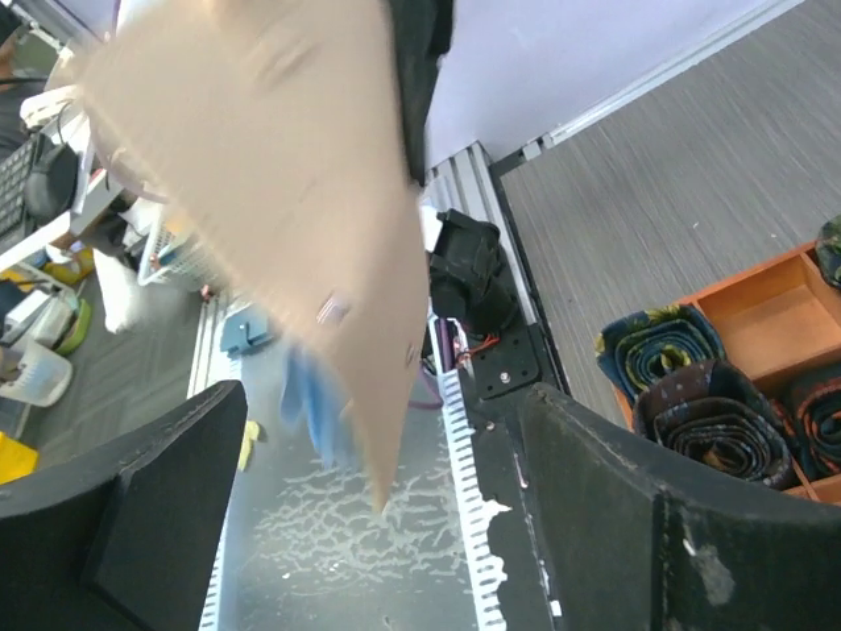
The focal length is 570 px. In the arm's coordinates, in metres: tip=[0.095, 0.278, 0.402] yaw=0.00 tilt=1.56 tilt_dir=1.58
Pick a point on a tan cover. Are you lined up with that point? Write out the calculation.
Tan cover: pixel (240, 88)
Spot straight below the gripper: below the picture
Error right in the picture ≈ 0.000 m
Error up in the picture ≈ 0.057 m
Picture right, in the arm's axes = (cos(yaw), sin(yaw)) = (cos(0.00), sin(0.00)) = (1.000, 0.000)
Picture up, in the arm's axes = (-sin(yaw), cos(yaw)) = (0.000, 1.000)
Move = error right × picture right + error up × picture up = 0.000 × (1.000, 0.000) + 0.057 × (0.000, 1.000) = (0.000, 0.057) m
New position = tip + move = (0.095, 0.278) + (0.000, 0.057) = (0.095, 0.335) m
Distance to move = √(0.000² + 0.057²) = 0.057 m
Lined up (within 0.02 m)? 0.057 ≥ 0.02, so no
